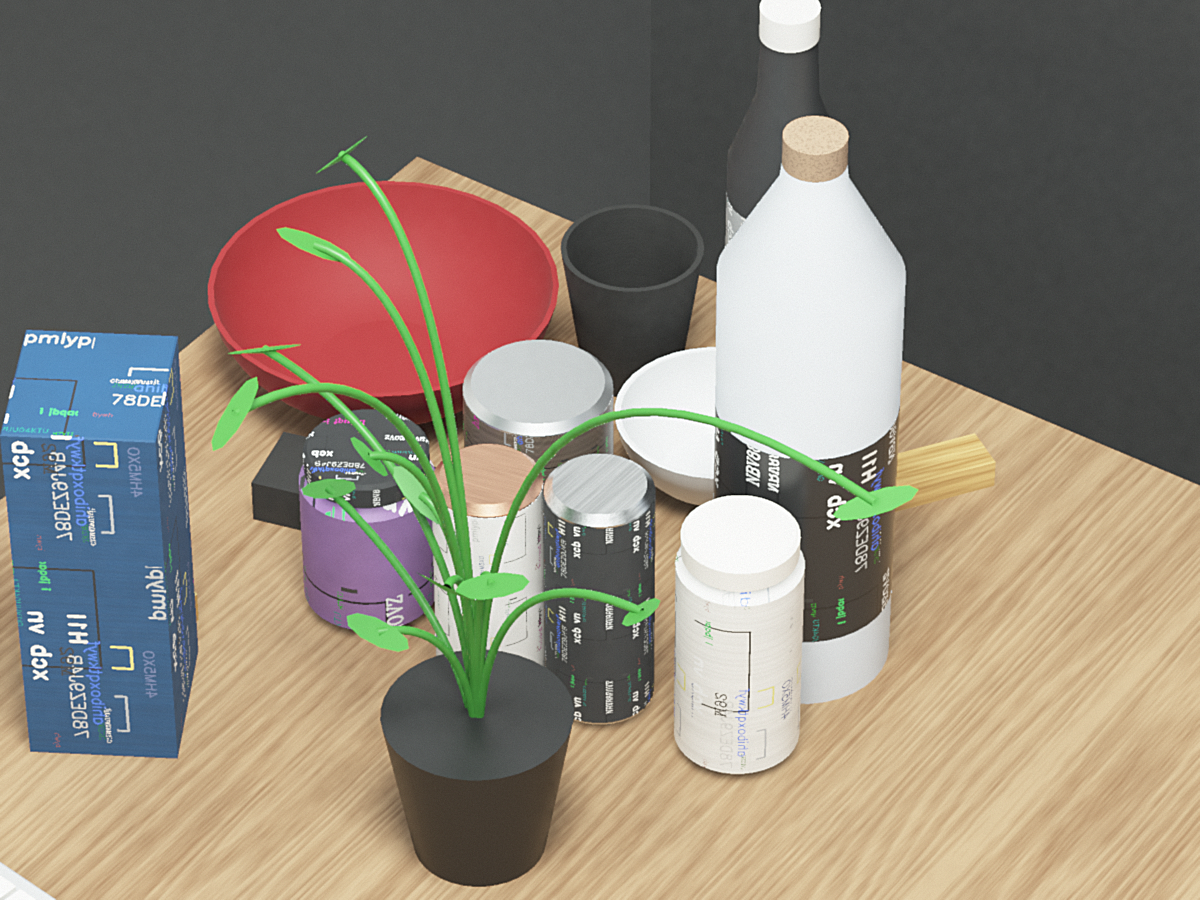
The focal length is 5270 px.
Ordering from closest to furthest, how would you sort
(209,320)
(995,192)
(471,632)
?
(471,632) → (995,192) → (209,320)

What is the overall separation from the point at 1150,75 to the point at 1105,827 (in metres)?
0.56

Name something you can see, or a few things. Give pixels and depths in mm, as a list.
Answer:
- jar (342, 545): 2574 mm

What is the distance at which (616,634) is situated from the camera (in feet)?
8.27

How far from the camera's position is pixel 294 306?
2795 millimetres

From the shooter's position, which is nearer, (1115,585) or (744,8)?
(1115,585)

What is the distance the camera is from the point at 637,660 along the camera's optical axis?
2539 millimetres

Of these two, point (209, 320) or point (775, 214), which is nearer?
point (775, 214)

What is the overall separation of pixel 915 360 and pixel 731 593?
70.2 centimetres

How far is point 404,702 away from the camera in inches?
96.64

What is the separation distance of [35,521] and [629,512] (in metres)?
0.28

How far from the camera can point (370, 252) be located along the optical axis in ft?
9.24

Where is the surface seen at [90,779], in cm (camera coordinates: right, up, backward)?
(-24.5, -15.8, -253.3)

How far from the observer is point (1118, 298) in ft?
9.89

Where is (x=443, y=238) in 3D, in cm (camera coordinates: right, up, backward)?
(-8.3, 11.3, -281.1)

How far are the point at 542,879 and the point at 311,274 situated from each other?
1.499 feet

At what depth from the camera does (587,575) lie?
2.50 metres

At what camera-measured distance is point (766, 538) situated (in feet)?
8.09
